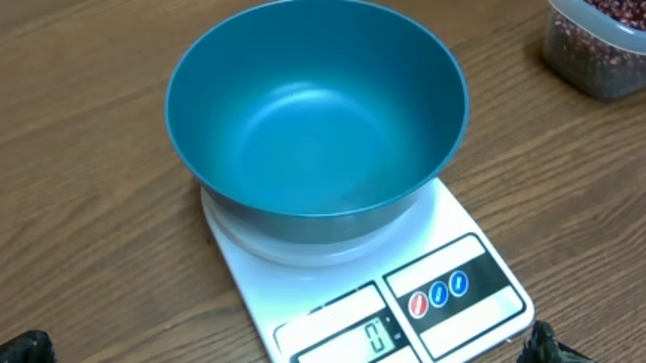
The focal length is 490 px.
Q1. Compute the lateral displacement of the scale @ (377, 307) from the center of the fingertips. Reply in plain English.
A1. Estimate: 49 mm right.

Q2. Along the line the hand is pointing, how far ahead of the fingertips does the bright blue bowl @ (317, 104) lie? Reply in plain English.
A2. That'd be 268 mm.

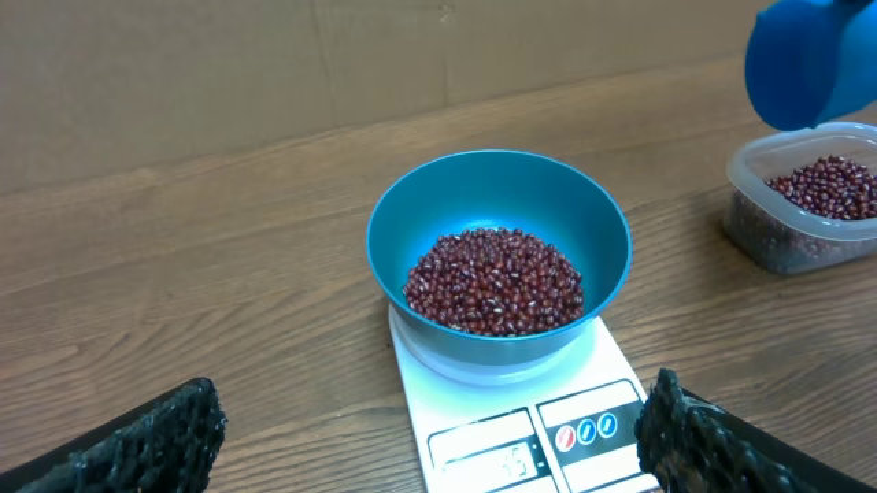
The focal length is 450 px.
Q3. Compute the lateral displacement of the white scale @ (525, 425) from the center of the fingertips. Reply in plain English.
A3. Estimate: 55 mm right.

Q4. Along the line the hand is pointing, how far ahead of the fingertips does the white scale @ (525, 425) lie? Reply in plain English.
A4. That'd be 133 mm.

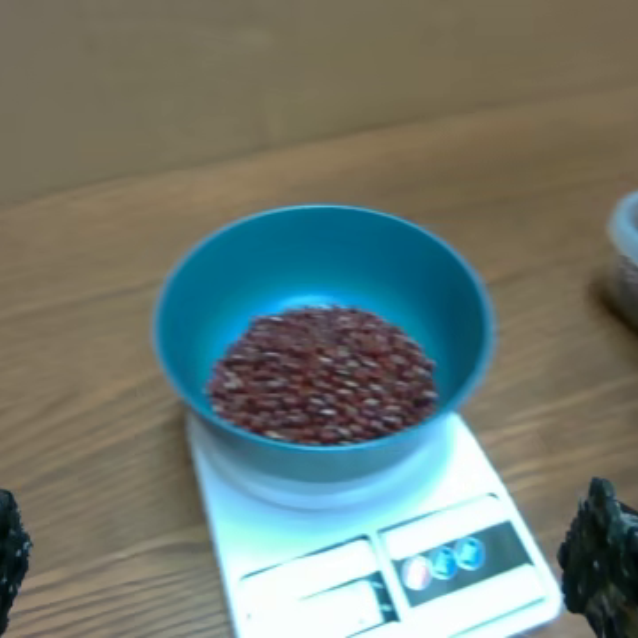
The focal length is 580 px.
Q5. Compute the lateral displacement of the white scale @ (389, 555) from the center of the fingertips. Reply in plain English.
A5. Estimate: 42 mm right.

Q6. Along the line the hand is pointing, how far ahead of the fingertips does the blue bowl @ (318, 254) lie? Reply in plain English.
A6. That'd be 273 mm.

